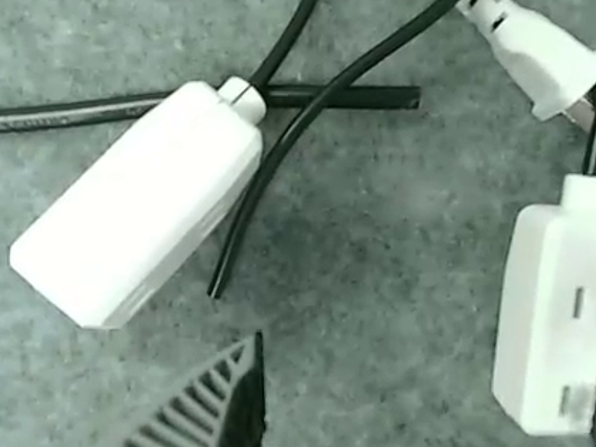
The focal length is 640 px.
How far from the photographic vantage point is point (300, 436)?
150mm

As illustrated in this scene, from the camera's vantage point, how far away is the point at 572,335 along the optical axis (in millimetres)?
131

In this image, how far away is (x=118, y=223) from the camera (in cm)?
11.7

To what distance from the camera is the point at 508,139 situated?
15.2 cm

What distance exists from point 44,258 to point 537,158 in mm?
111

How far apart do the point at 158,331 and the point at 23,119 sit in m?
0.06

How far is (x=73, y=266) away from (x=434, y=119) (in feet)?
0.28

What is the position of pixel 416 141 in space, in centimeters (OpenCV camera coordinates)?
(2.8, -1.9, 15.1)

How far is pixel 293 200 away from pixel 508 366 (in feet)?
0.20

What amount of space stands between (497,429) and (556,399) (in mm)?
25

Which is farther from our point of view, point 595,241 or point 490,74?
point 490,74

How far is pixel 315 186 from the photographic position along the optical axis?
14.9 centimetres

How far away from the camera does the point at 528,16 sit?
0.458ft

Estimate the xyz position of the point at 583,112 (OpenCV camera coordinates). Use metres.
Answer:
(0.066, -0.025, 0.145)

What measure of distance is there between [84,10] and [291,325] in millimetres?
84

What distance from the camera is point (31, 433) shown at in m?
0.15

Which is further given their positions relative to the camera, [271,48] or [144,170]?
[271,48]

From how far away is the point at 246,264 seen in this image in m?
0.15

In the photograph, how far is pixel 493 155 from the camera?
0.15 m

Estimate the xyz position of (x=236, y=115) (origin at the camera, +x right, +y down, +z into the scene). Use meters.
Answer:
(-0.012, -0.021, 0.124)
